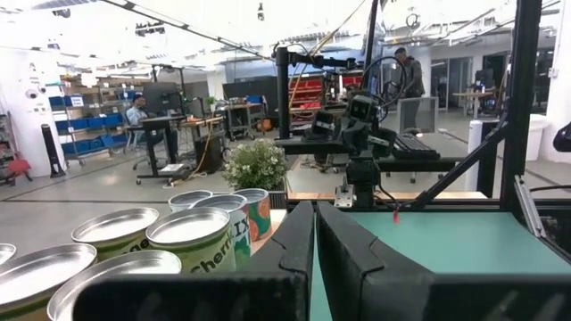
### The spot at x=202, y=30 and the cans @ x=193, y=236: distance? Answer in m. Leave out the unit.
5.44

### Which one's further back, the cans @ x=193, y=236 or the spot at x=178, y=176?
spot at x=178, y=176

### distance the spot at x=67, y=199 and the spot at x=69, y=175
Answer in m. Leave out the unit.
1.65

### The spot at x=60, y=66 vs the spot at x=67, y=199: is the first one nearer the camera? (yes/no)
No

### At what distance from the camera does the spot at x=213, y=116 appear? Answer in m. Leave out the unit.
5.46

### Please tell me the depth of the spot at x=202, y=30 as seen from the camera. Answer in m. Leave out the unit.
4.93

